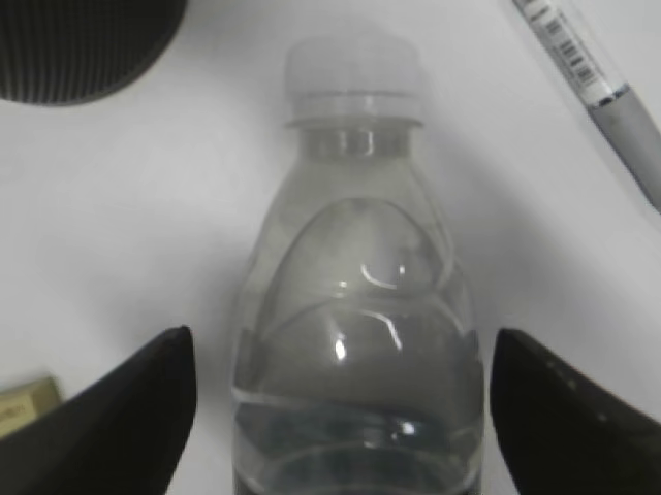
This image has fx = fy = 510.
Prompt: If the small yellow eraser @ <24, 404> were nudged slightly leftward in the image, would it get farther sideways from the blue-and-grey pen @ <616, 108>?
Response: yes

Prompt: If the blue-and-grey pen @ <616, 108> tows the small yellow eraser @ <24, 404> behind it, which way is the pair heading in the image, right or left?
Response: right

